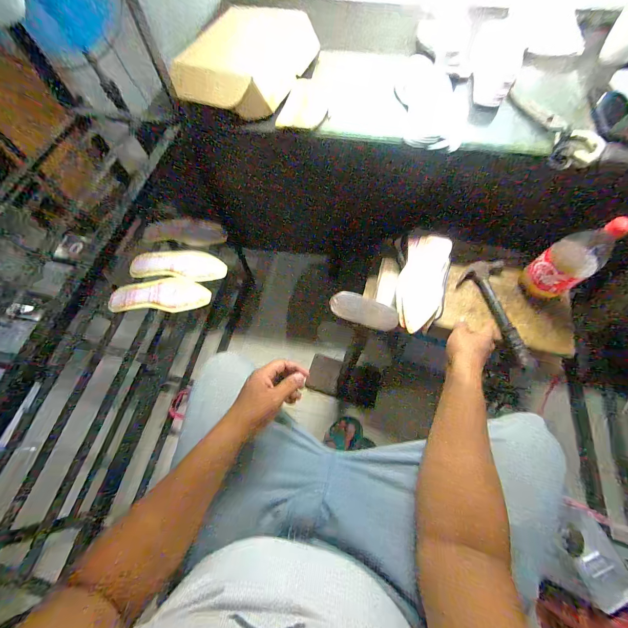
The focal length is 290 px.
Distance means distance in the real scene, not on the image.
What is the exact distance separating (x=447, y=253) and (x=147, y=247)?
2.530ft

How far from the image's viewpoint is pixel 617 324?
75.1 cm

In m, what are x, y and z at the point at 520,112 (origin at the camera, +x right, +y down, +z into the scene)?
(0.419, -0.408, 0.583)

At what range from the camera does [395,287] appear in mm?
670

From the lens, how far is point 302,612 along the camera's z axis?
268 millimetres

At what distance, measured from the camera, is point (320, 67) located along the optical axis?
0.664 m

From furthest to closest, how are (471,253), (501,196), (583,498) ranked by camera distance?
(583,498) > (471,253) > (501,196)

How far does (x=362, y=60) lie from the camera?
2.208ft

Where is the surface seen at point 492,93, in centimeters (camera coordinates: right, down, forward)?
(38.1, -47.1, 61.7)

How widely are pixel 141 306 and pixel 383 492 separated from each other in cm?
66.4

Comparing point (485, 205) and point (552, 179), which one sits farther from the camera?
point (485, 205)

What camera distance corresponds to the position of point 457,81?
0.644m

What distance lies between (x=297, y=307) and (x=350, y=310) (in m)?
0.567

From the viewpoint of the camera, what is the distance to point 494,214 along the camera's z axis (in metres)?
0.634

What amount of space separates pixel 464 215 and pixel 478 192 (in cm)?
5.3

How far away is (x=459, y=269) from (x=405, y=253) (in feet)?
0.438

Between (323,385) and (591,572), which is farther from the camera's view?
(323,385)

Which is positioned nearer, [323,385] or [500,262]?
[500,262]

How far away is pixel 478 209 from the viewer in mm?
649

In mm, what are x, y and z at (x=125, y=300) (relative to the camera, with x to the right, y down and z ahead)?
(-476, -34, 726)

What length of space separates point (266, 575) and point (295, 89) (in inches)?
32.70

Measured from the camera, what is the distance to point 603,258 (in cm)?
55.1

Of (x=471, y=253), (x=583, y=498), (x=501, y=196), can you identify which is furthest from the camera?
(x=583, y=498)
